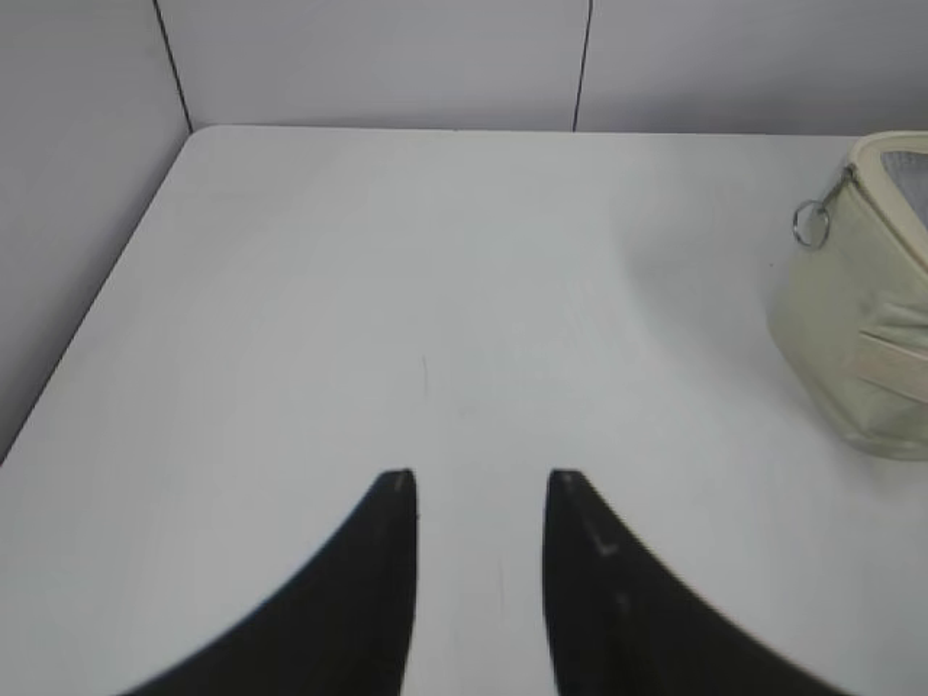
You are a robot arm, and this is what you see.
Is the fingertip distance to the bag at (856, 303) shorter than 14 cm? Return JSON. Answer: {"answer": false}
